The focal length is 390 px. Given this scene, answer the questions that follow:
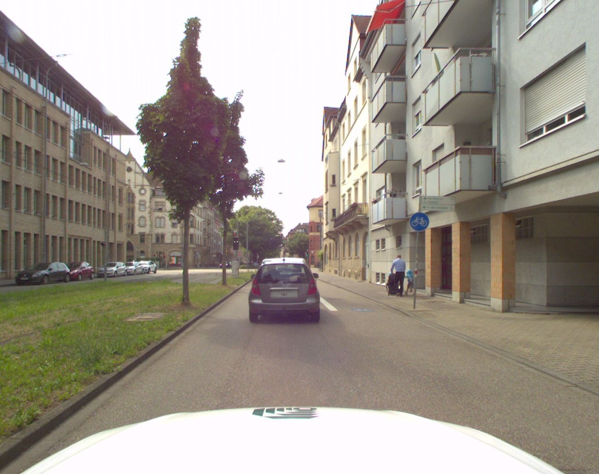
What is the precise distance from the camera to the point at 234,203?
879 inches

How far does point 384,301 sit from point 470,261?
3.26m

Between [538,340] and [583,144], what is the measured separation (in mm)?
4198

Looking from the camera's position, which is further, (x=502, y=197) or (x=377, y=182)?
(x=377, y=182)

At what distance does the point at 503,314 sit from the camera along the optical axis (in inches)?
427

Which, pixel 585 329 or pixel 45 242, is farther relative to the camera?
pixel 45 242

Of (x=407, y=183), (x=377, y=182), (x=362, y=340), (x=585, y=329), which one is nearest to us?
(x=362, y=340)

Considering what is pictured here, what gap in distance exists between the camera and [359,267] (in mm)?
30628

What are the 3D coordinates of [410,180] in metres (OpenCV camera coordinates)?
(5.24, -2.63, 19.26)

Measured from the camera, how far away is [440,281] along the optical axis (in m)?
19.2

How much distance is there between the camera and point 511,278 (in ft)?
37.4

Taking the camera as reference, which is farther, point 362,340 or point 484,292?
point 484,292

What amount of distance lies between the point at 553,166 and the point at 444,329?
442 cm

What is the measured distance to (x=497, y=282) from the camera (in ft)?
38.1

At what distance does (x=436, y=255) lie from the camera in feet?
54.5

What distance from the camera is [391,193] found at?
19.5 metres

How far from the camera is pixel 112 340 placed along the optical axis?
275 inches

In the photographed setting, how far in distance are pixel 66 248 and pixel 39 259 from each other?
4.09m

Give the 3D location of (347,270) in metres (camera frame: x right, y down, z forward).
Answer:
(4.24, 3.09, 35.86)

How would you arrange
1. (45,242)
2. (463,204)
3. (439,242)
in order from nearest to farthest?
(463,204), (439,242), (45,242)

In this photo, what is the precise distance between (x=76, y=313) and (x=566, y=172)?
12.6m

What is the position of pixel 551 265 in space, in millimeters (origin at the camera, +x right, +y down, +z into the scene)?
(7159, 848, 11568)

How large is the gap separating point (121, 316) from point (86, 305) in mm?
3808
